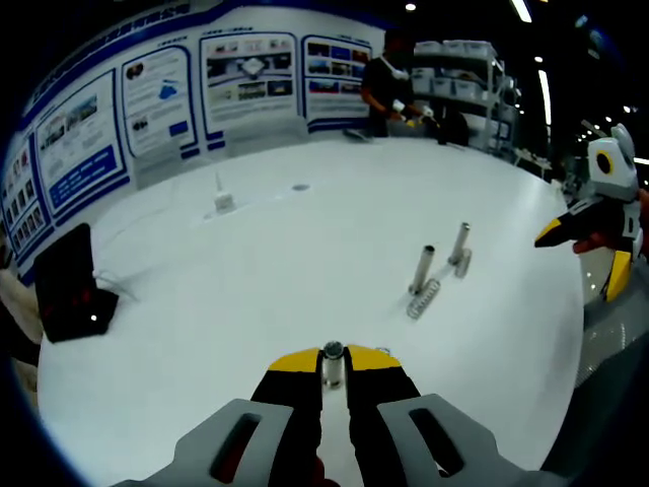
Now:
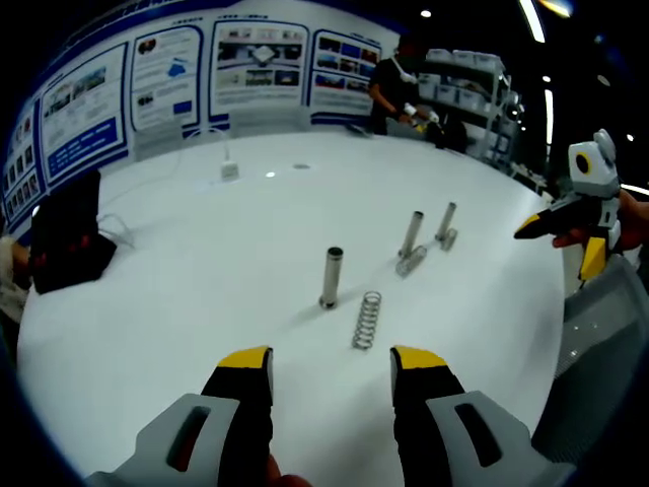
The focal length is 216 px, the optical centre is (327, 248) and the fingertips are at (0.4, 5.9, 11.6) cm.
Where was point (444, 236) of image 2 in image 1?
[459, 259]
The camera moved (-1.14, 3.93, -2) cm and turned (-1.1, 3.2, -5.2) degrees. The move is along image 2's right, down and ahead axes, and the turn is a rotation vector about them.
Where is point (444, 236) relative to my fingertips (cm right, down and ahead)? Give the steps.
Match in image 1: (459, 259)
Lens distortion: too large to triangulate
Depth ≈ 27.9 cm
Right of the camera ≈ 16.9 cm
Down from the camera ≈ -1.7 cm
Offset = (right, down, depth) - fingertips = (16.9, -1.7, 27.9) - (0.4, 5.9, 11.6) = (16.5, -7.6, 16.3) cm
Is that point where the fingertips would close? no
